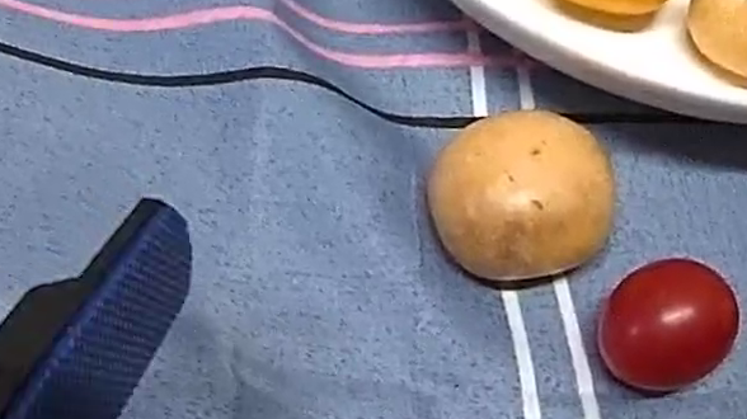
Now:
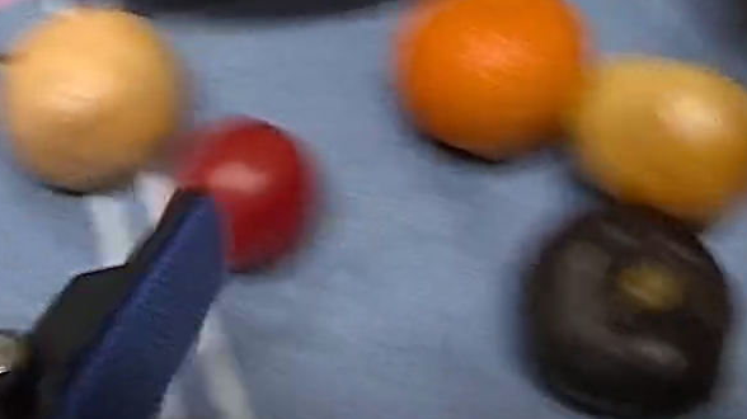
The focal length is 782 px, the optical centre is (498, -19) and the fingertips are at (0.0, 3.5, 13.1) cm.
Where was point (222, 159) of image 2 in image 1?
[674, 297]
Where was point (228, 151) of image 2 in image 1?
[679, 291]
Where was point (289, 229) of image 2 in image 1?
[711, 369]
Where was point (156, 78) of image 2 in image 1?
[604, 198]
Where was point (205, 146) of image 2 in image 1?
[643, 276]
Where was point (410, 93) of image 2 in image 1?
out of view
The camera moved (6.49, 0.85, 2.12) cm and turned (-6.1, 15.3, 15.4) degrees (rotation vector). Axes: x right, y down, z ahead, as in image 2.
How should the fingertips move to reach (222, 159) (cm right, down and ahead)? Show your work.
In image 1: (674, 297)
Lens distortion: too large to triangulate
Depth ≈ 14.6 cm
Right of the camera ≈ -5.5 cm
Down from the camera ≈ 3.6 cm
Offset = (right, down, depth) - fingertips = (-5.5, 3.6, 14.6) - (0.0, 3.5, 13.1) = (-5.5, 0.1, 1.5) cm
If I closed now, would that point be between the fingertips? no
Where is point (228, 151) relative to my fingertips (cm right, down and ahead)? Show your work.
In image 1: (679, 291)
Lens distortion: too large to triangulate
Depth ≈ 14.8 cm
Right of the camera ≈ -5.5 cm
Down from the camera ≈ 3.4 cm
Offset = (right, down, depth) - fingertips = (-5.5, 3.4, 14.8) - (0.0, 3.5, 13.1) = (-5.5, -0.1, 1.7) cm
If I closed now, would that point be between the fingertips? no
